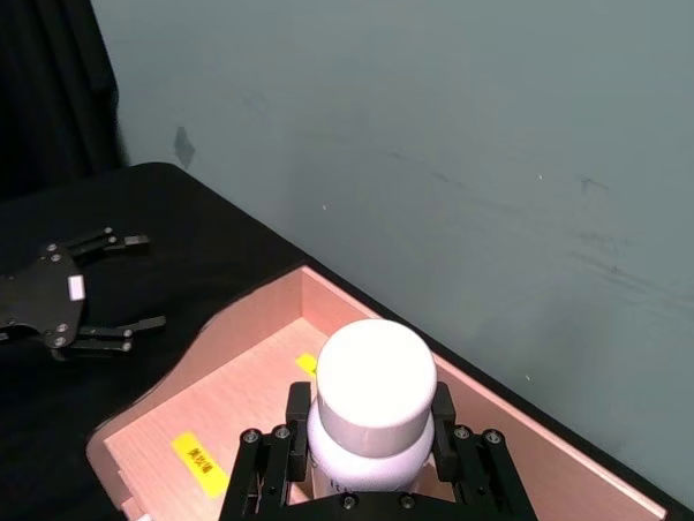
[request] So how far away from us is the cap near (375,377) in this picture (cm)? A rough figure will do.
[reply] 13 centimeters
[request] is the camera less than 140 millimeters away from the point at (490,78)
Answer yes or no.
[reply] No
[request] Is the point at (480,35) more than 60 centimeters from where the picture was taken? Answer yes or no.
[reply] No
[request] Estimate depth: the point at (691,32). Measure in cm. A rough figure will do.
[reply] 25 centimeters
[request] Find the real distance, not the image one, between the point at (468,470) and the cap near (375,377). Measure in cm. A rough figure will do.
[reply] 4 centimeters
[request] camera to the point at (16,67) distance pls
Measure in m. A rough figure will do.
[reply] 0.78 meters
